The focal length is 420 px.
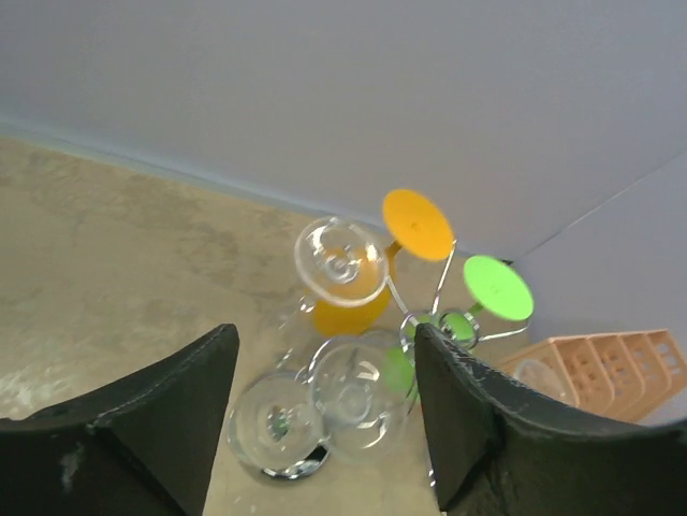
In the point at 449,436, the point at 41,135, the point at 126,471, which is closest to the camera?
the point at 126,471

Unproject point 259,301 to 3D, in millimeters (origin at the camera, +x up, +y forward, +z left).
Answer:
(-61, 642, 138)

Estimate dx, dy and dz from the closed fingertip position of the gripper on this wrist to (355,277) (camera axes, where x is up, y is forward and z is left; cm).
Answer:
(1.3, 15.0, -1.3)

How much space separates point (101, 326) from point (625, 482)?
0.583 m

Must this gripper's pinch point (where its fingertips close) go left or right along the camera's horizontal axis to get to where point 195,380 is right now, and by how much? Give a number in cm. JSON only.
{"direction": "left", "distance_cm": 3.0}

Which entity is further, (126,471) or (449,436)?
(449,436)

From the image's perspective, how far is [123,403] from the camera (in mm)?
78

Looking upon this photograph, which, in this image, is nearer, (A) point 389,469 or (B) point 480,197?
(A) point 389,469

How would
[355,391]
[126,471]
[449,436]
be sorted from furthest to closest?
1. [355,391]
2. [449,436]
3. [126,471]

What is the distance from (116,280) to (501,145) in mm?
642

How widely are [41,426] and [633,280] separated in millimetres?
963

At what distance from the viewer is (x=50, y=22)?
491 millimetres

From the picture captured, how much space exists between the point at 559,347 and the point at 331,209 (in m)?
0.473

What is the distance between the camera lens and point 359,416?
9.75 inches

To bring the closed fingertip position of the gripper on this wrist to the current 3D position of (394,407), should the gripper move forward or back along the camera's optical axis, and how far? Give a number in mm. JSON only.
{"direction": "forward", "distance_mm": 114}

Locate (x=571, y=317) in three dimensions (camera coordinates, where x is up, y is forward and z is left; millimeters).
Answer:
(-122, 907, -488)

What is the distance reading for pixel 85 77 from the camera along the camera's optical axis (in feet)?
1.812

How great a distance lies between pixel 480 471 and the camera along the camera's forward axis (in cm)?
7.7

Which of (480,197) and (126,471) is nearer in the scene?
(126,471)

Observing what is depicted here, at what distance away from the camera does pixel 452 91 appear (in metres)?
0.621

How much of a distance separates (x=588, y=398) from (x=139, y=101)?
0.731 meters

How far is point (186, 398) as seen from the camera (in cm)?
9.8

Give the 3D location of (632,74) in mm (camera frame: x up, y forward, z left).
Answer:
(280, 619, -426)

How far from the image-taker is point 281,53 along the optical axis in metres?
0.548

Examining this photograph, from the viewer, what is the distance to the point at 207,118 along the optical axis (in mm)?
626

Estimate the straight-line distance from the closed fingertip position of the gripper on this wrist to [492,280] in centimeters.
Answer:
28.4

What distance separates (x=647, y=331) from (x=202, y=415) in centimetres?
71.2
